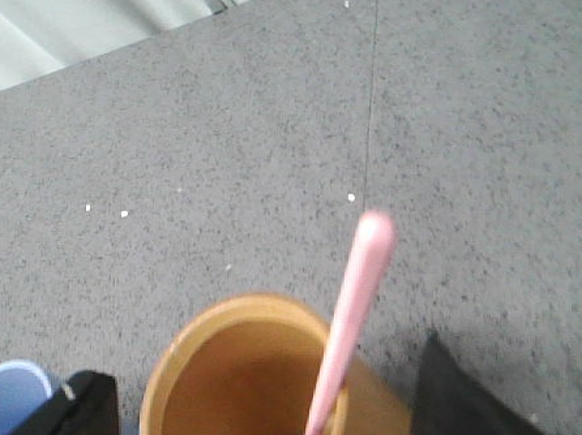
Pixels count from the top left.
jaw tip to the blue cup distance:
10.5 inches
